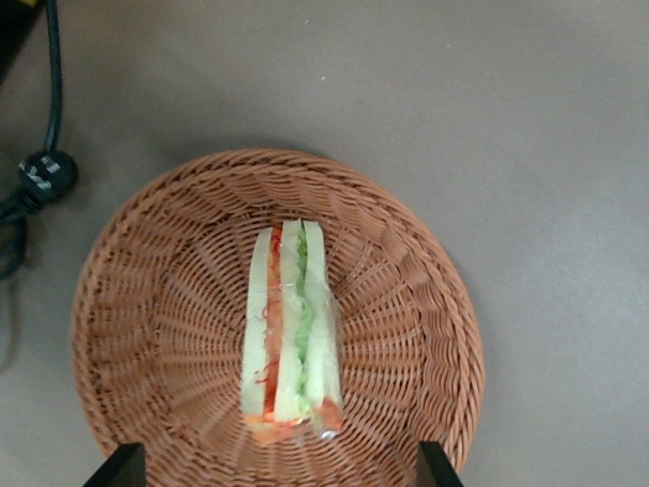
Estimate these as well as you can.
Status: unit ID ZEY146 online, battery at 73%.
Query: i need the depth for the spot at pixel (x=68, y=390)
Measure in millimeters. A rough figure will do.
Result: 425mm
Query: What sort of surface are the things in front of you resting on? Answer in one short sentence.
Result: They are resting on a plain, smooth grey surface.
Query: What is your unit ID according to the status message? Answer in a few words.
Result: Unit ID ZEY146
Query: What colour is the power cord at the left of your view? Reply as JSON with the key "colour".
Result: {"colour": "black"}
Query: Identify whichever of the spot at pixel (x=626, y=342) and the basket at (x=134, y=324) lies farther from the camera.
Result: the basket at (x=134, y=324)
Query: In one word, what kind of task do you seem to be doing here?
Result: Picking
